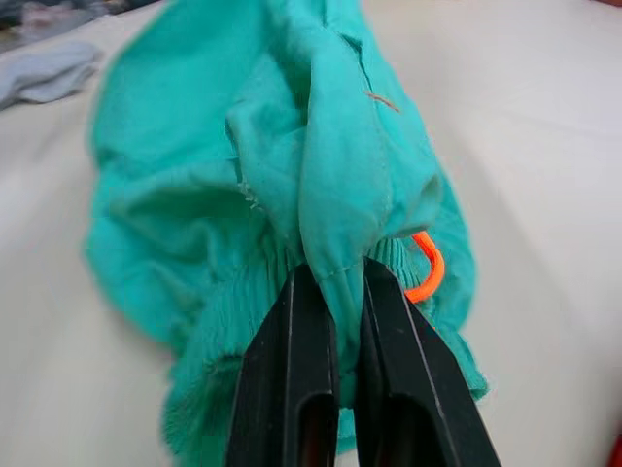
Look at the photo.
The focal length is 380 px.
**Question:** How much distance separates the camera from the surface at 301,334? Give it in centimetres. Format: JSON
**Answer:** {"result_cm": 6.3}

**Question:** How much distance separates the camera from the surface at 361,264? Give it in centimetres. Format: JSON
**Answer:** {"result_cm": 7.3}

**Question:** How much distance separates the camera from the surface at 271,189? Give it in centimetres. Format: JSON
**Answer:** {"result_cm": 8.7}

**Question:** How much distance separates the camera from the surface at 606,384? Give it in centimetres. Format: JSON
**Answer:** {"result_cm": 13.7}

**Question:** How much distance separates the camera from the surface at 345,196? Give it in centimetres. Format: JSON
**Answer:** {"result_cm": 7.4}

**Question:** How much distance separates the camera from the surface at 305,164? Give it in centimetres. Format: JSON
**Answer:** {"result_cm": 7.9}

